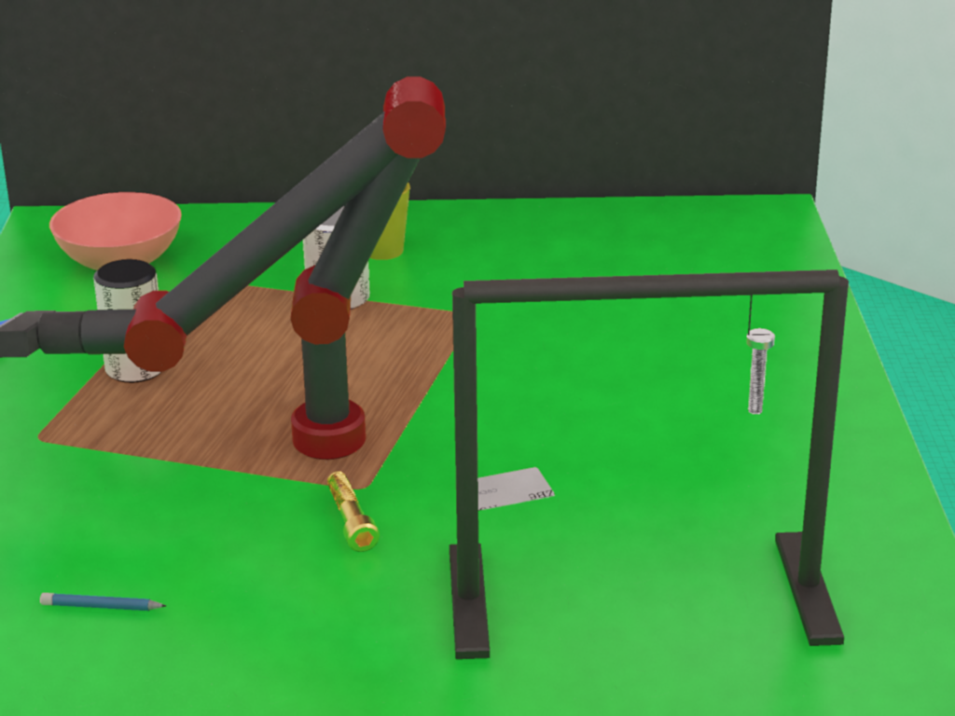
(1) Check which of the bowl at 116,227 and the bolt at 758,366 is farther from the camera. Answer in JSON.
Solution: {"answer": "bowl"}
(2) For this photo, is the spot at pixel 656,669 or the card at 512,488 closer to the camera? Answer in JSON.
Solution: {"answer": "spot at pixel 656,669"}
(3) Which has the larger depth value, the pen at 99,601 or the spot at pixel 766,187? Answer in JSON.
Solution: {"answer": "spot at pixel 766,187"}
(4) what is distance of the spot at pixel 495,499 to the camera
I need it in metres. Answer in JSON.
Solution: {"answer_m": 1.81}
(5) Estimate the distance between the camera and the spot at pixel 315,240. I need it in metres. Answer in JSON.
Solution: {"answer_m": 2.11}
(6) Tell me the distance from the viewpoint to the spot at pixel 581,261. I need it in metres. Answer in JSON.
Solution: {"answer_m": 2.27}
